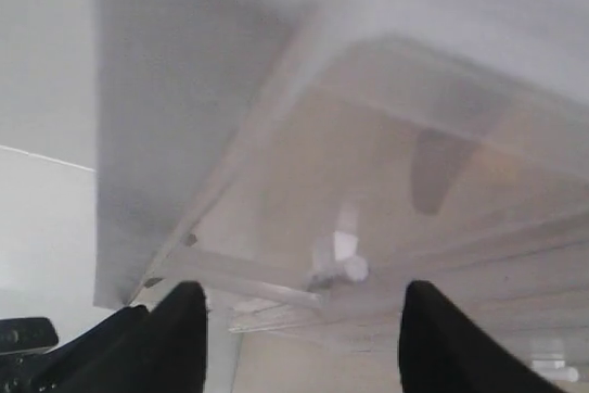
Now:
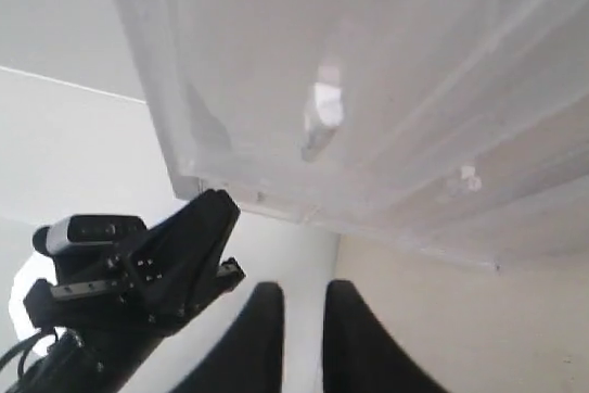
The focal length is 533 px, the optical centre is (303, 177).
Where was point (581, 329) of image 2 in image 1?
out of view
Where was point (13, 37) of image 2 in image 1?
out of view
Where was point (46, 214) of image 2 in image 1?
out of view
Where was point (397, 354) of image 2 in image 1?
on the gripper
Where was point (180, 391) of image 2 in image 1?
on the gripper
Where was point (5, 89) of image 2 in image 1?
out of view
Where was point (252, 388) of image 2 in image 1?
on the gripper
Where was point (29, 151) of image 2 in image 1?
out of view
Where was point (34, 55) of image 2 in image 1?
out of view
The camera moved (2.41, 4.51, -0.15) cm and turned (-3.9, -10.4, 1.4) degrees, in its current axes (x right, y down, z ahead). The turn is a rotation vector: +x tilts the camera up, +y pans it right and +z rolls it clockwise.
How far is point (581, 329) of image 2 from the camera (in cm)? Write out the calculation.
In image 1: out of view, so can't triangulate
Depth by eye ≈ 29.2 cm
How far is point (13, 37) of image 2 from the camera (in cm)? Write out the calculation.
In image 1: out of view, so can't triangulate
Depth by eye ≈ 80.4 cm
